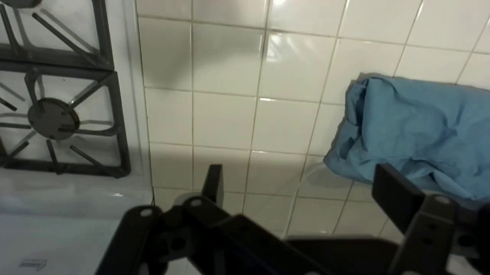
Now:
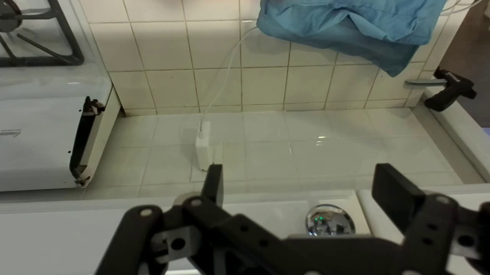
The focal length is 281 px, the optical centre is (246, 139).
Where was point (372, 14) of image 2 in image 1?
[455, 172]
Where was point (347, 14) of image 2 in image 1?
[431, 171]
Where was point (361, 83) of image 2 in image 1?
hidden
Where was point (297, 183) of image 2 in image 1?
out of view
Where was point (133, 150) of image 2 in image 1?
out of view
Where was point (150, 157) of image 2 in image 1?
out of view
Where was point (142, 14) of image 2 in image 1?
[208, 139]
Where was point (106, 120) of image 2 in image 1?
hidden
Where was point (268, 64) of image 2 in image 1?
[325, 197]
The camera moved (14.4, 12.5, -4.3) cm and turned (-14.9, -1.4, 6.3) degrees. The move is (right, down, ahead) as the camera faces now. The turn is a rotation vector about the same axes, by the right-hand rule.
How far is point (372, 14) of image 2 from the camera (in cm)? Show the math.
In image 1: (455, 172)
Lens distortion: small
With the camera's turn undone = (455, 172) rotated by (14.9, 1.4, -6.3) degrees = (467, 74)
Shift in x = 467 − 372 = 95 px
Pixels from centre = 467 − 246 = 221 px
Depth = (focal length × move right − pixels from centre × move ahead) / shift = (281 × 14.4 − 221 × (-4.3)) / 95 = (4046.4 − (-950.3)) / 95 = 4996.7 / 95 = 52.6 cm
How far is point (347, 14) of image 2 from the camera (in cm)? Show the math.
In image 1: (431, 171)
Lens distortion: small
With the camera's turn undone = (431, 171) rotated by (14.9, 1.4, -6.3) degrees = (442, 76)
Shift in x = 442 − 347 = 95 px
Pixels from centre = 442 − 246 = 196 px
Depth = (focal length × move right − pixels from centre × move ahead) / shift = (281 × 14.4 − 196 × (-4.3)) / 95 = (4046.4 − (-842.8)) / 95 = 4889.2 / 95 = 51.5 cm
